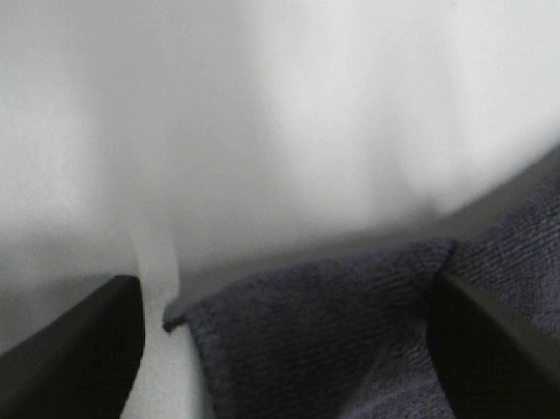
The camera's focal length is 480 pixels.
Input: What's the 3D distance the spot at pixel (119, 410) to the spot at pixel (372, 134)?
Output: The spot at pixel (119, 410) and the spot at pixel (372, 134) are 9.6 cm apart.
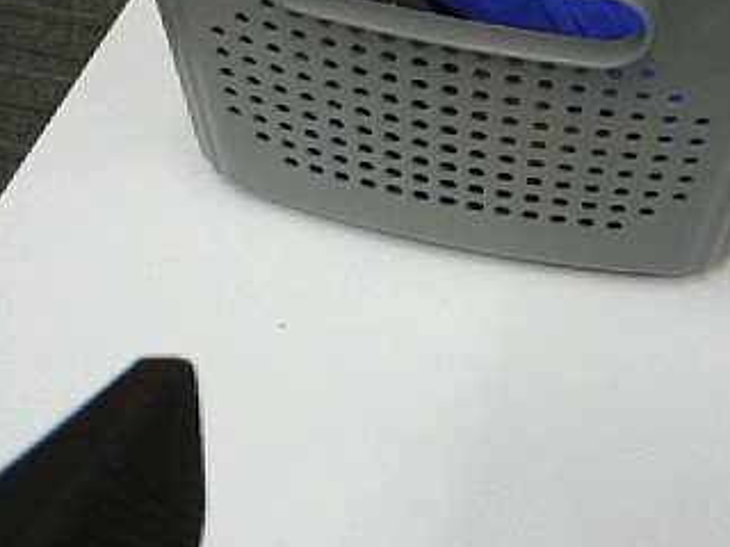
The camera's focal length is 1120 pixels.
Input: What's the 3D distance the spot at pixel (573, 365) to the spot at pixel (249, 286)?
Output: The spot at pixel (573, 365) and the spot at pixel (249, 286) are 12.7 cm apart.
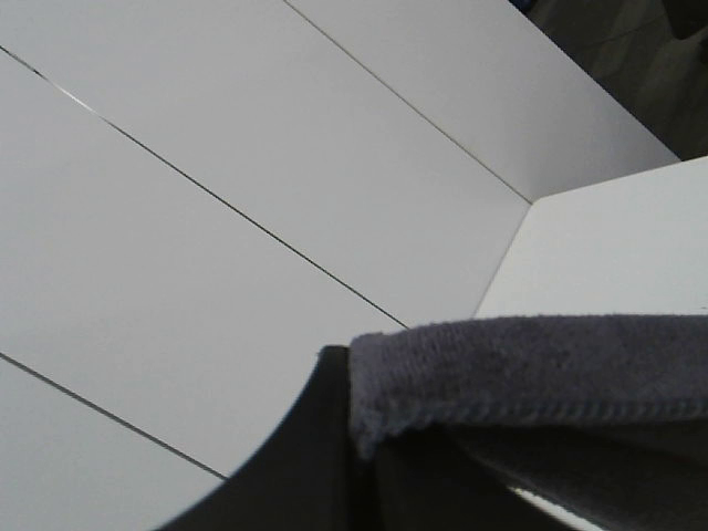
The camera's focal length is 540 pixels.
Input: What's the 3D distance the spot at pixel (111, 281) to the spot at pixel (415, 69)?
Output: The spot at pixel (111, 281) and the spot at pixel (415, 69) are 75.7 cm apart.
